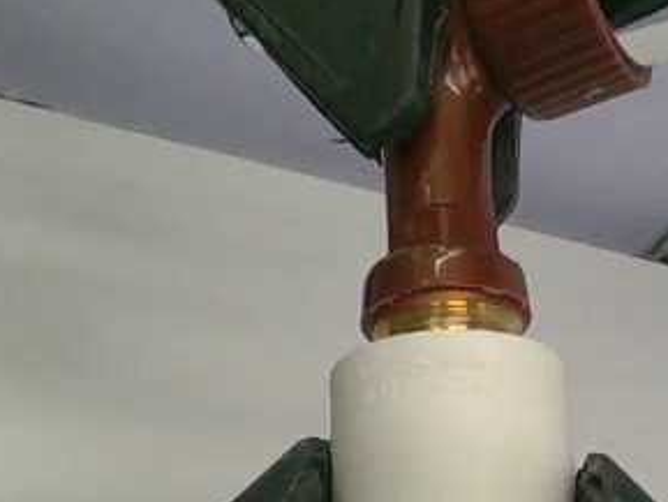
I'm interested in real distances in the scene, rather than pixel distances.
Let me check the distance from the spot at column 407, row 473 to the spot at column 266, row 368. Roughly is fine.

49 centimeters

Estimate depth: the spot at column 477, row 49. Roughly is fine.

15 centimeters

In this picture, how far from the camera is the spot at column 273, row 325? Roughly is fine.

63 centimeters

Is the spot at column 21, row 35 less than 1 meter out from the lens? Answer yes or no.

yes

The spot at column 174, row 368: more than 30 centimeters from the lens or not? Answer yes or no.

yes

